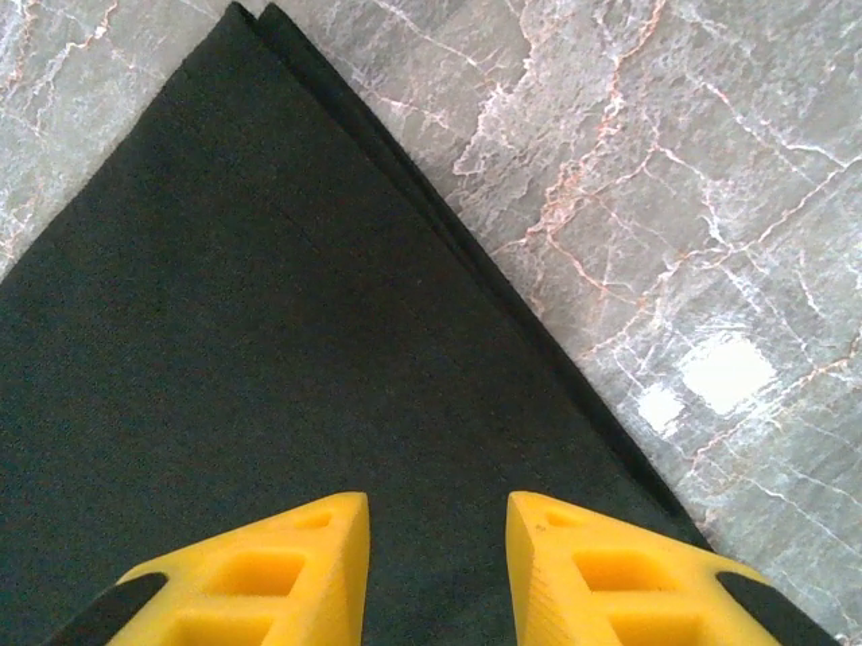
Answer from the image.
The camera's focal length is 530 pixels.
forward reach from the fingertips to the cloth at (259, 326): 4.5 centimetres
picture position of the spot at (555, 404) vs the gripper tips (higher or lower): Higher
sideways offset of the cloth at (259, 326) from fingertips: Left: 4.3 centimetres
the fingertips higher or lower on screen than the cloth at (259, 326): Lower
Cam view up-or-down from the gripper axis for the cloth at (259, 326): Up
